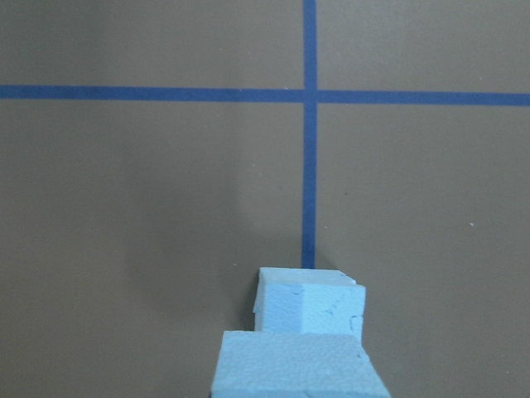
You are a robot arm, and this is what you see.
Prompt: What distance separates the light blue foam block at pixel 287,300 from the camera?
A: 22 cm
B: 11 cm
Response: A

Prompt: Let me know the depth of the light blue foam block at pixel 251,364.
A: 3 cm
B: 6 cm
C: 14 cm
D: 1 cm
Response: C

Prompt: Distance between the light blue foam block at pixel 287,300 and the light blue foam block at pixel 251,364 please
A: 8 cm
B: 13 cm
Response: A

